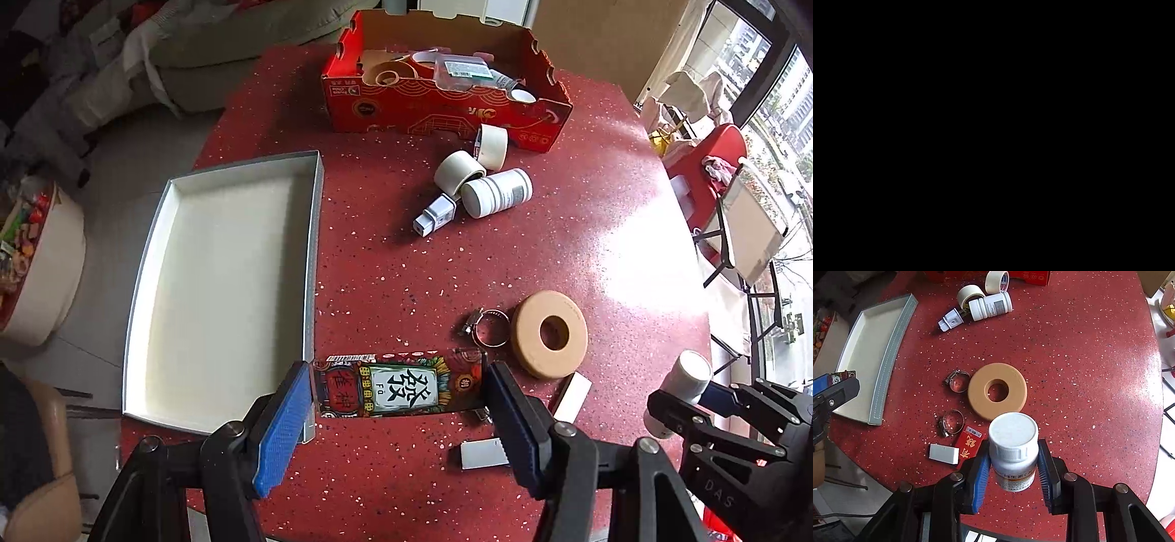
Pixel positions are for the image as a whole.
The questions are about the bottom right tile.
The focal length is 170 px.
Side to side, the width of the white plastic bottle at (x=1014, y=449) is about 0.030 m.
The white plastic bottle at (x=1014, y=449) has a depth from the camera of 0.091 m.
